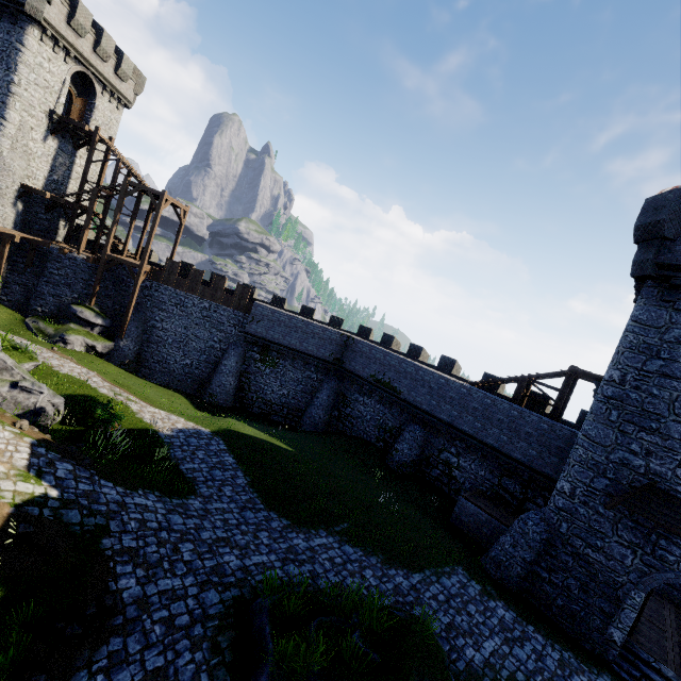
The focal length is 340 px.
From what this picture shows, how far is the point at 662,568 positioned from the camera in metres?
11.8

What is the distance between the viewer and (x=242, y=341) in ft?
92.5

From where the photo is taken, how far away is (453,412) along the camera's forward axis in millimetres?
20781

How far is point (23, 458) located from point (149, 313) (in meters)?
21.2

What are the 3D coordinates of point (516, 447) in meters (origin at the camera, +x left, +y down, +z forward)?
(-9.41, 5.72, 18.20)

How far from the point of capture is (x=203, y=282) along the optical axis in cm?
3117

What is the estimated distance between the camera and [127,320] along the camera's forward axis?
26.8m

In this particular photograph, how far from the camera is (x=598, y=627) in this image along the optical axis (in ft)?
40.9

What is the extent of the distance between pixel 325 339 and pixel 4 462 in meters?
20.7

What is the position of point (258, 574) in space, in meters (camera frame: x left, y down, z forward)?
(2.41, 6.83, 9.96)

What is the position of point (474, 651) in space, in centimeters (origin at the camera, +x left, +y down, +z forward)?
(-410, 955, 1045)

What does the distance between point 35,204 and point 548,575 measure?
4037 cm

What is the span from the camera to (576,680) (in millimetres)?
10719

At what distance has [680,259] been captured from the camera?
1249cm

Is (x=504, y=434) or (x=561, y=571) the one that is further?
(x=504, y=434)

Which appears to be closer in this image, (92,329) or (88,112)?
(92,329)

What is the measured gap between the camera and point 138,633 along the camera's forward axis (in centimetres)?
737

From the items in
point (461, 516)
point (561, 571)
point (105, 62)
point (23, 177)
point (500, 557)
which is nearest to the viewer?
point (561, 571)

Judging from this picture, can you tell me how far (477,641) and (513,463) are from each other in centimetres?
936

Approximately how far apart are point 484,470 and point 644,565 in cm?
785

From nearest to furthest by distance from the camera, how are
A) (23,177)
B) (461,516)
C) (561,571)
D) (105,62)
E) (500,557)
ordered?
(561,571) < (500,557) < (461,516) < (23,177) < (105,62)

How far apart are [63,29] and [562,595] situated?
145 feet
